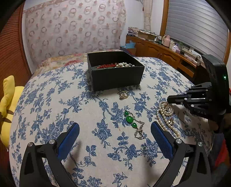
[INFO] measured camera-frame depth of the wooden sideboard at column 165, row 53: 114.1 cm.
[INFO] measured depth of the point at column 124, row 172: 9.3 cm.
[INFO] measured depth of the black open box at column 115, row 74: 18.9 cm.
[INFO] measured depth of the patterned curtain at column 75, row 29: 128.8 cm.
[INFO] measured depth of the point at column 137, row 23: 166.8 cm.
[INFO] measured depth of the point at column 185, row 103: 14.2 cm.
